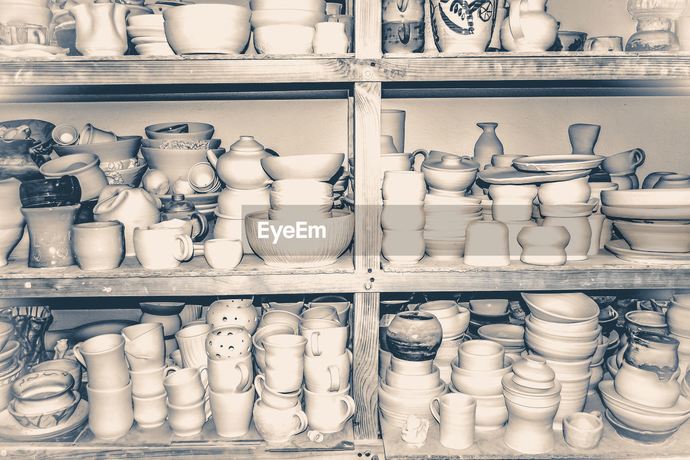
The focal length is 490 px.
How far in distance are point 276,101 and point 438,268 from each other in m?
0.91

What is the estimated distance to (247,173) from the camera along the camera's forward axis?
4.72ft

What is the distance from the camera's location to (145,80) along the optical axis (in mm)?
1262

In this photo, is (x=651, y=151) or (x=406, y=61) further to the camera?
(x=651, y=151)

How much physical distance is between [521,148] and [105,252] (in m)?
1.47

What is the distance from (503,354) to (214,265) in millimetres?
893

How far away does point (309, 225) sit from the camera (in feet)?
4.37

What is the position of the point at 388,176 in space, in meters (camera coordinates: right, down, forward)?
(0.12, -0.15, 1.35)

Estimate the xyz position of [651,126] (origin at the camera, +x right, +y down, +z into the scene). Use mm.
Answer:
(1162, -390, 1836)

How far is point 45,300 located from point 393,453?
140cm

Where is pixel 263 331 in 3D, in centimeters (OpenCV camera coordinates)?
(-25, 31, 151)

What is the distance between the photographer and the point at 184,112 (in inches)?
70.9

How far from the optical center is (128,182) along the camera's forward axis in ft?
5.20

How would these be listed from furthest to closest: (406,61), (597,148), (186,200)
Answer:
(597,148) > (186,200) > (406,61)

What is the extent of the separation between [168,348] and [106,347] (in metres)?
0.25

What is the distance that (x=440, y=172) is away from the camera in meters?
1.43

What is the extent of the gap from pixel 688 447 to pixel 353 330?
1.00 meters

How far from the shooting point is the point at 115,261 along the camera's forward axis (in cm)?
135

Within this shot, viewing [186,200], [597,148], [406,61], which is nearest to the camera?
[406,61]

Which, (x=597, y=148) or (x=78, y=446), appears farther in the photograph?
(x=597, y=148)

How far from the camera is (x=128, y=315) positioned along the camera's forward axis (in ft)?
6.22

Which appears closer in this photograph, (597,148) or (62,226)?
(62,226)

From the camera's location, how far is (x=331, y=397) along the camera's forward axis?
139cm
